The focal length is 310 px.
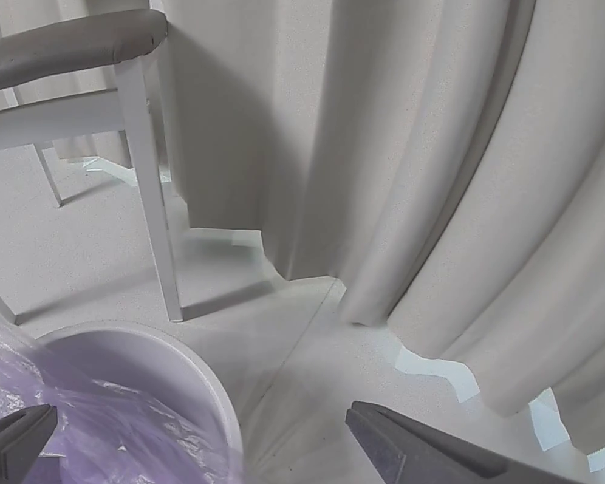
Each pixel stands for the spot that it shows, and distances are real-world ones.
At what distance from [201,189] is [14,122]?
372 mm

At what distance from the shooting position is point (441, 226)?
38.9 centimetres

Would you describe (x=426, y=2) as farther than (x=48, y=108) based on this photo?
Yes

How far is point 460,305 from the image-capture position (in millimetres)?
421

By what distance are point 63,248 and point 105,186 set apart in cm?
24.2

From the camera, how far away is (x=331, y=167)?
1.396ft

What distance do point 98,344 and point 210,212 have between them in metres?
0.411

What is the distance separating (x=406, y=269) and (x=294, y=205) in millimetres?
182

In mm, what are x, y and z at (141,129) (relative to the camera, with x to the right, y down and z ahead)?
(-148, -112, 266)

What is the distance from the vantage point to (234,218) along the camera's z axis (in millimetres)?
636

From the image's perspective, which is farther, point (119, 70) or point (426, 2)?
point (426, 2)

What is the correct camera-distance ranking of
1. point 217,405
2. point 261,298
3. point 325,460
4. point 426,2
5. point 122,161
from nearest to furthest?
point 217,405, point 426,2, point 325,460, point 261,298, point 122,161

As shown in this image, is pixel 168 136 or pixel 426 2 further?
pixel 168 136

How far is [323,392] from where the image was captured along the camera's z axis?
1.526 feet

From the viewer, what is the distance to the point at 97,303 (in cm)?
47.2

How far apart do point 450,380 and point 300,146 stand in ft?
1.480

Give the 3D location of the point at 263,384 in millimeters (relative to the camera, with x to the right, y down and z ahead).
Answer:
(-50, 218, 457)

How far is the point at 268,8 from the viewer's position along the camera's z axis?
1.243 ft

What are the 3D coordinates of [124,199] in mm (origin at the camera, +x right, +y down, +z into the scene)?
(-438, -112, 694)

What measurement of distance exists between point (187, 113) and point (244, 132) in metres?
0.100

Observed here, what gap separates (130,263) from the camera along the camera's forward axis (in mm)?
559

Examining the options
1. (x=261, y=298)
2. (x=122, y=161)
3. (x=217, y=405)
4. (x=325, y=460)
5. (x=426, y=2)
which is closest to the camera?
(x=217, y=405)

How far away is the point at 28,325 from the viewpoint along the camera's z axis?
0.400m
